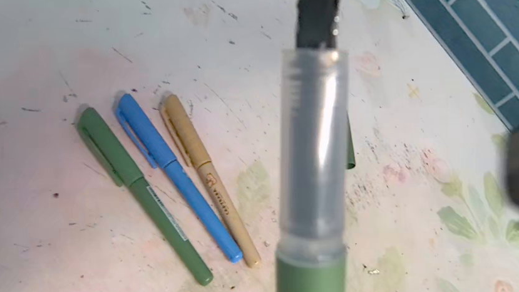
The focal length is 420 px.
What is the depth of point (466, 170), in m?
0.47
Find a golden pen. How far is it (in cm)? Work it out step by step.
Pixel: (183, 134)
Edges: (164, 98), (254, 265)
Size in the image = sqrt((254 - 164)**2 + (265 - 98)**2) = 190 px
Actual size ~ 13.3 cm
Distance = focal length * actual size / size in the image = 420 * 13.3 / 190 = 29.4 cm
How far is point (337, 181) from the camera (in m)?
0.07
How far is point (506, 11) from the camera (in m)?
0.56
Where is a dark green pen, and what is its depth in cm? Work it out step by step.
Pixel: (96, 131)
Edges: (81, 114), (206, 285)
Size in the image = sqrt((206 - 81)**2 + (285 - 114)**2) = 212 px
Actual size ~ 13.5 cm
Distance = focal length * actual size / size in the image = 420 * 13.5 / 212 = 26.7 cm
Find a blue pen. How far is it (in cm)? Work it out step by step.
Pixel: (133, 121)
Edges: (119, 101), (237, 262)
Size in the image = sqrt((237 - 119)**2 + (262 - 101)**2) = 200 px
Actual size ~ 13.4 cm
Distance = focal length * actual size / size in the image = 420 * 13.4 / 200 = 28.1 cm
